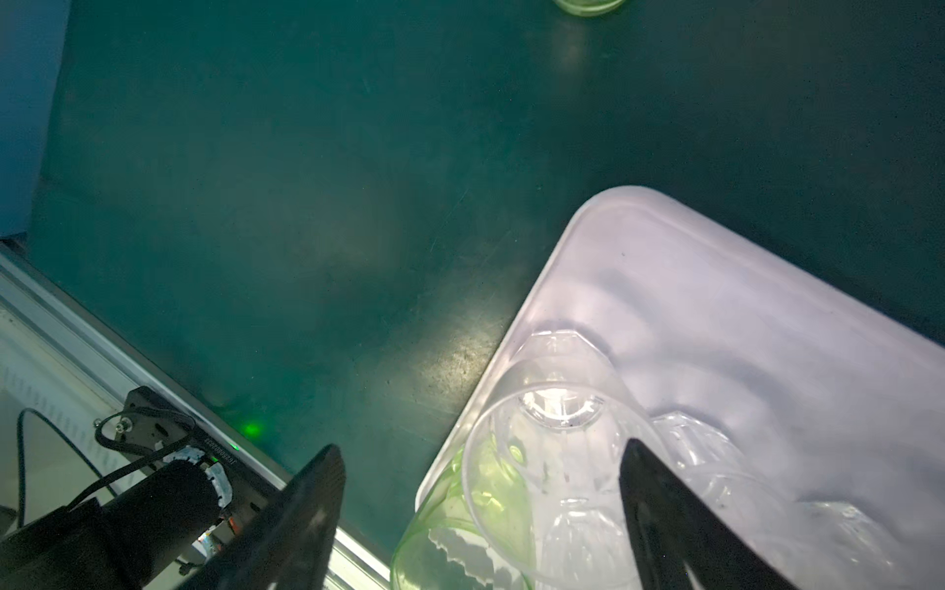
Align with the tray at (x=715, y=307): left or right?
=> Right for the tray at (x=715, y=307).
